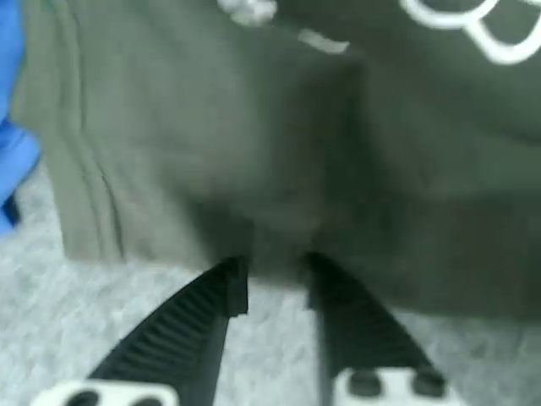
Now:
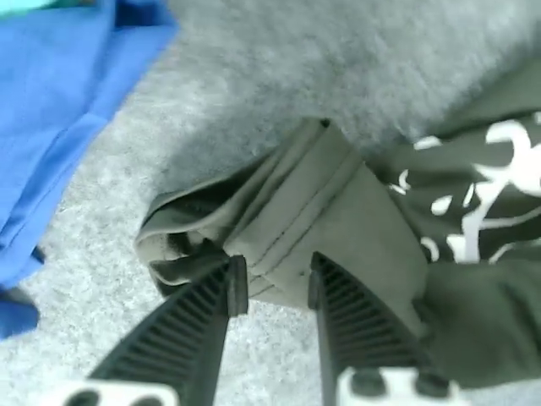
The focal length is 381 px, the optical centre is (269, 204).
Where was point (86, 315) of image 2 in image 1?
[55, 320]
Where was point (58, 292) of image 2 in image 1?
[25, 278]
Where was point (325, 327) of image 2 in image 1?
on the gripper
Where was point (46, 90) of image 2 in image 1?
out of view
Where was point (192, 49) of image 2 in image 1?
out of view
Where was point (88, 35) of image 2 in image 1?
out of view
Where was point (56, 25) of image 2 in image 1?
out of view
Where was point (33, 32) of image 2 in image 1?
out of view
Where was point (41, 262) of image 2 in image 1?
[12, 227]
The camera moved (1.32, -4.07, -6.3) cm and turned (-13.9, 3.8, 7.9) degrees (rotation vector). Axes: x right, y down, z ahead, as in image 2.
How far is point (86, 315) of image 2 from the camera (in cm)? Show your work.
Match in image 1: (55, 320)
Lens distortion: small
Without the rotation = (55, 320) rotated by (13.9, -3.8, -7.9) degrees = (45, 256)
Shift in y = 256 - 315 = -59 px
Pixels from centre = 256 - 204 = 52 px
Depth = (focal length × move down - pixels from centre × move ahead) / shift = (381 × (-4.07) - 52 × (-6.3)) / (-59) = (-1550.67 - (-327.6)) / (-59) = -1223.07 / (-59) = 20.7 cm
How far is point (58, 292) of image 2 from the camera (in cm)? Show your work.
Match in image 1: (25, 278)
Lens distortion: small
Without the rotation = (25, 278) rotated by (13.9, -3.8, -7.9) degrees = (2, 221)
Shift in y = 221 - 292 = -71 px
Pixels from centre = 221 - 204 = 17 px
Depth = (focal length × move down - pixels from centre × move ahead) / shift = (381 × (-4.07) - 17 × (-6.3)) / (-71) = (-1550.67 - (-107.1)) / (-71) = -1443.57 / (-71) = 20.3 cm
